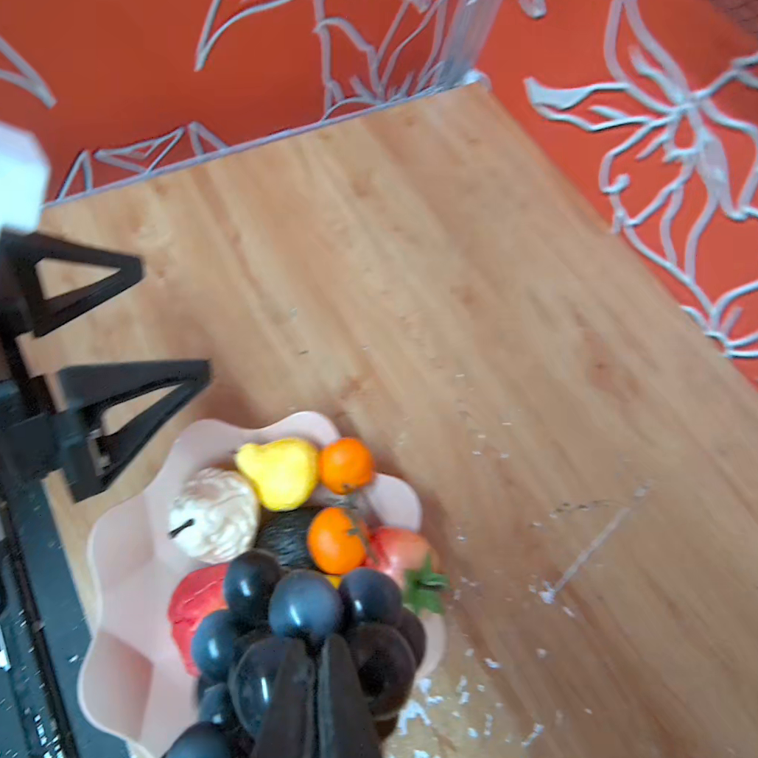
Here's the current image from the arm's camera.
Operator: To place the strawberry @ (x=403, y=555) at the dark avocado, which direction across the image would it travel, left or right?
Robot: left
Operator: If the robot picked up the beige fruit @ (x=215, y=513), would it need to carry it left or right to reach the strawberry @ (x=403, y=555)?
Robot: right
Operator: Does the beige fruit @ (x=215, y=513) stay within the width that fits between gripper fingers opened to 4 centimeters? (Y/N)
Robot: N
